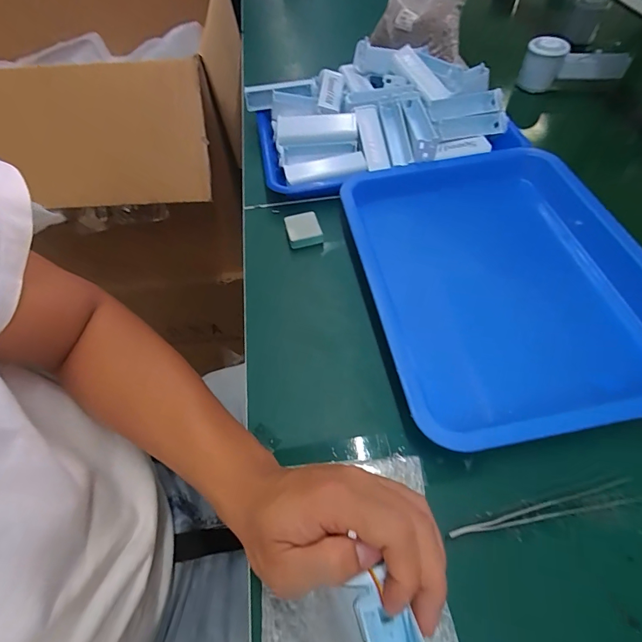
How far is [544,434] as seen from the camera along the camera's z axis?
27.6 cm

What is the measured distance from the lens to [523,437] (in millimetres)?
275

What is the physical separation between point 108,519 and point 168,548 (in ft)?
0.299

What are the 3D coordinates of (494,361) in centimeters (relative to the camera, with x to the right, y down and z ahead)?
(22.3, 5.2, 48.8)

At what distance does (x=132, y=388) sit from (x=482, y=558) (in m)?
0.280

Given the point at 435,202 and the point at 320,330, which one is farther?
the point at 435,202

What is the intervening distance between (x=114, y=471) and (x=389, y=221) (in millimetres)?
394

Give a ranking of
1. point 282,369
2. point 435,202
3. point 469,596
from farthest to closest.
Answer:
point 435,202
point 282,369
point 469,596

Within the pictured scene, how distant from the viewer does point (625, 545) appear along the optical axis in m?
0.261

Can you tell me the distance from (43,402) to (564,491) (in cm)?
40.9

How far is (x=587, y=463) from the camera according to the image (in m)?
0.285

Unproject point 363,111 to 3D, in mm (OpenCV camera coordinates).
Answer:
(56, -274, 497)

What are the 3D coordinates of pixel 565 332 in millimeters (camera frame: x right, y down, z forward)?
(284, 13, 441)

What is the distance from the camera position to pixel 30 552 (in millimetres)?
206

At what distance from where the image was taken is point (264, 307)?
393 mm

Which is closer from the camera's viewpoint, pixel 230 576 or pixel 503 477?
pixel 503 477

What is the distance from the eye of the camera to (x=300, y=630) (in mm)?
240

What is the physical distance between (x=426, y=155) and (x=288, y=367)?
0.308 metres

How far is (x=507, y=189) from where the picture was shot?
1.493ft

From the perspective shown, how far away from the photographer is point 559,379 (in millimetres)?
437

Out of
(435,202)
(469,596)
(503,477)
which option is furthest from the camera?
(435,202)

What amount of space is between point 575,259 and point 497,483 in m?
0.285

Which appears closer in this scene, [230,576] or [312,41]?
[230,576]
